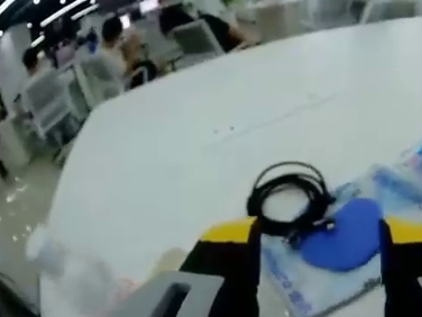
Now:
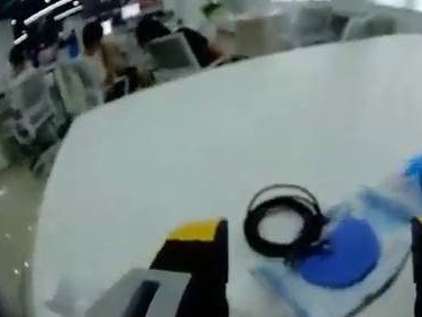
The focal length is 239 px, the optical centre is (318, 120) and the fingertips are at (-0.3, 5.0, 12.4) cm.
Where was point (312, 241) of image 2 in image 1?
[315, 220]
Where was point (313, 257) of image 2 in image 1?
[315, 238]
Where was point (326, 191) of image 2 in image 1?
[337, 173]
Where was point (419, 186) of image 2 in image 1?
out of view
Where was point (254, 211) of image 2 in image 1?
[259, 189]
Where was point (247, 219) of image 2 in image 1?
[252, 197]
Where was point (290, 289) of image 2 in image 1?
[287, 270]
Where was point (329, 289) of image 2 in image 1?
[329, 272]
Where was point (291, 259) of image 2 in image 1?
[291, 238]
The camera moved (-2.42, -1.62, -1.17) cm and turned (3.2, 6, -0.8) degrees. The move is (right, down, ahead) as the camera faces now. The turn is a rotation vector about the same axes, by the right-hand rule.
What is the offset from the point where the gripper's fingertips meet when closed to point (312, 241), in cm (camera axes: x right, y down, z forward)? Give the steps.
In image 1: (315, 220)
Lens distortion: noticeable, but triangulation still works here
Corrected for the turn = (315, 220) rotated by (-3.2, -6, 0.8) degrees = (288, 237)
Disparity in x = 288 − 312 = -24 px
Pixels from centre = 288 − 318 = -30 px
Depth = (focal length × move right − pixels from centre × move ahead) ÷ disparity = (239 × (-2.42) − (-30) × (-1.17)) ÷ (-24) = (-578.38 − 35.1) ÷ (-24) = -613.48 ÷ (-24) = 25.6 cm
Right of the camera ≈ -0.6 cm
Down from the camera ≈ 14.2 cm
From the fingertips = (right, down, depth) − fingertips = (-0.6, 14.2, 25.6) − (-0.3, 5.0, 12.4) = (-0.3, 9.2, 13.2) cm
Between the fingers? no
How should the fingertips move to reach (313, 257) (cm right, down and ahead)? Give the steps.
In image 1: (315, 238)
Lens distortion: noticeable, but triangulation still works here
Corrected for the turn = (315, 238) rotated by (-3.2, -6, 0.8) degrees = (288, 256)
Disparity in x = 288 − 313 = -25 px
Pixels from centre = 288 − 318 = -30 px
Depth = (focal length × move right − pixels from centre × move ahead) ÷ disparity = (239 × (-2.42) − (-30) × (-1.17)) ÷ (-25) = (-578.38 − 35.1) ÷ (-25) = -613.48 ÷ (-25) = 24.5 cm
Right of the camera ≈ -0.5 cm
Down from the camera ≈ 16.0 cm
From the fingertips = (right, down, depth) − fingertips = (-0.5, 16.0, 24.5) − (-0.3, 5.0, 12.4) = (-0.2, 11.0, 12.1) cm
Between the fingers? no
